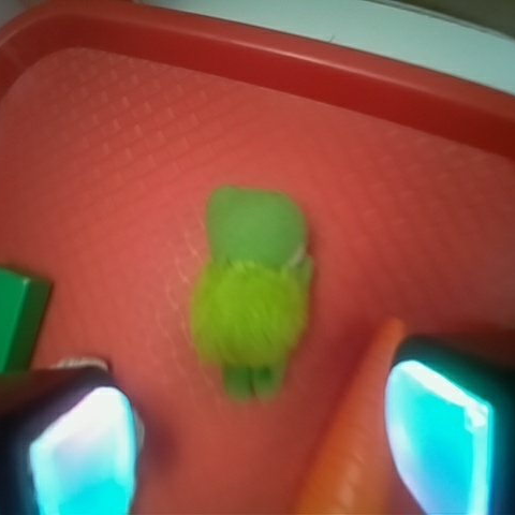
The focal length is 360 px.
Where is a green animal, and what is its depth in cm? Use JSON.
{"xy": [250, 300], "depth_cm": 11.4}
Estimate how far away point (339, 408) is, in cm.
12.7
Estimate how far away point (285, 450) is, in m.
0.136
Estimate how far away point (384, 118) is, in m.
0.144
